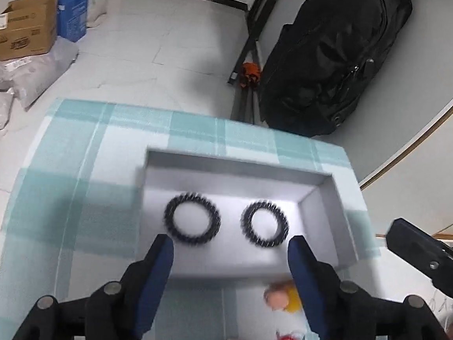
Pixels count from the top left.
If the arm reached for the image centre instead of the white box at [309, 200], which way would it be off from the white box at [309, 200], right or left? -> left
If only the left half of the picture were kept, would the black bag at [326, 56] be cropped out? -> yes
